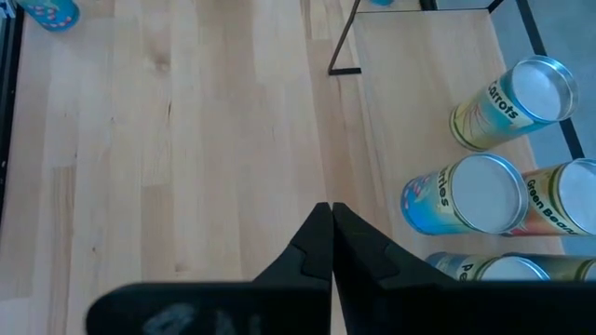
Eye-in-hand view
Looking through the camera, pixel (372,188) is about 0.495m away.
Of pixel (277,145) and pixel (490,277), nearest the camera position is pixel (490,277).
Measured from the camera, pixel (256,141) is 0.493m away.
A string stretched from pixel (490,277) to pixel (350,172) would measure 0.280m.
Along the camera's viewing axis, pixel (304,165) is 0.492m out.
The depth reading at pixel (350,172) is 0.497m.
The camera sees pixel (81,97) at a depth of 0.480m.
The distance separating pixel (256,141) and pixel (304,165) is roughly 0.086m.
